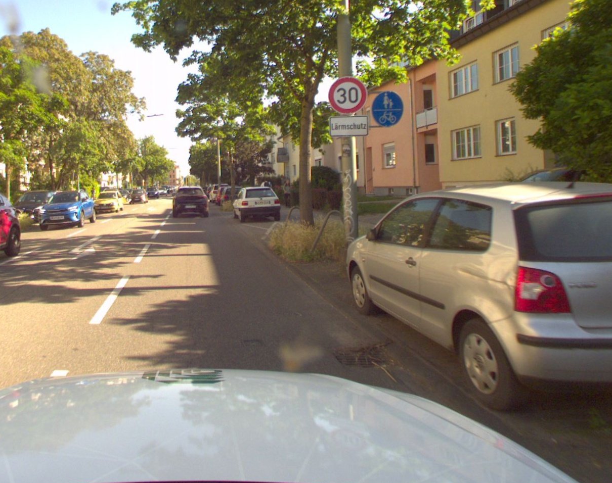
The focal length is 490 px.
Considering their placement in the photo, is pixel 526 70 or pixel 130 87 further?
pixel 130 87

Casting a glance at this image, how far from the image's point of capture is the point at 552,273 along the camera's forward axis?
3.52 meters

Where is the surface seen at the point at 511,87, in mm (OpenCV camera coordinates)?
(3331, -2641, 9304)

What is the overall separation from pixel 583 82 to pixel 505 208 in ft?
18.8

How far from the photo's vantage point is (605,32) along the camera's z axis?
8.17 m

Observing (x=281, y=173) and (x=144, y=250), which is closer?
(x=144, y=250)

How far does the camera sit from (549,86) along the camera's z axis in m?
8.78

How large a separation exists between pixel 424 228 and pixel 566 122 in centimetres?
422

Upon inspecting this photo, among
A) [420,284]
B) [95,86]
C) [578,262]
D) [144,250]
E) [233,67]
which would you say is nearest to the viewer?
[578,262]

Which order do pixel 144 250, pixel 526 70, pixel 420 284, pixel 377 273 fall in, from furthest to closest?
pixel 144 250
pixel 526 70
pixel 377 273
pixel 420 284

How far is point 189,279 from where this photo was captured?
25.7ft

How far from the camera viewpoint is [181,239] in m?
13.6

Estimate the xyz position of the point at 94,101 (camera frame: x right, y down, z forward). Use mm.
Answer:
(-17097, -11126, 36314)

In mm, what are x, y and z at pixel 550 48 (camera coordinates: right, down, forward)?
(3852, -3202, 9124)

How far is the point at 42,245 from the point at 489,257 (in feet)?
39.1

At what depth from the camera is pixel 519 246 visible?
11.5 ft

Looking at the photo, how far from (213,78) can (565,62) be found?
744 cm

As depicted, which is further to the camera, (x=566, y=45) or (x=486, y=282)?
(x=566, y=45)

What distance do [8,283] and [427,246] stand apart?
19.9 feet

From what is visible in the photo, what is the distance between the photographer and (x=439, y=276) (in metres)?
4.27

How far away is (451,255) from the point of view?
413cm

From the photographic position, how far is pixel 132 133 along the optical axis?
42.8 m

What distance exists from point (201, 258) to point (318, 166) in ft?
118
